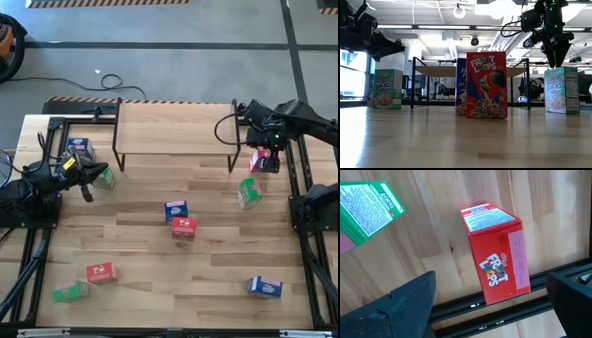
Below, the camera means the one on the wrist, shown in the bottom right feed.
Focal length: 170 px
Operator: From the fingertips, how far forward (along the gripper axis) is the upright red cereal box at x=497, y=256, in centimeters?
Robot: 2.6 centimeters
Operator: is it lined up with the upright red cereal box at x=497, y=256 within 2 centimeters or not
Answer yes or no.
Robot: yes
